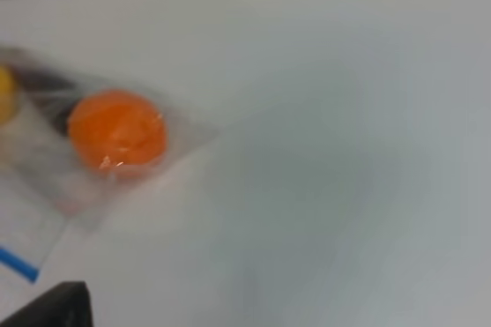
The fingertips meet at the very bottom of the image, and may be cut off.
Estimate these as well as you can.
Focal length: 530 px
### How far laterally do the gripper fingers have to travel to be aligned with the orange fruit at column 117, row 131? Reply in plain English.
Measured left/right from the fingertips, the orange fruit at column 117, row 131 sits 13.5 centimeters left.

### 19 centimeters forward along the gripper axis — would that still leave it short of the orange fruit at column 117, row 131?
Yes

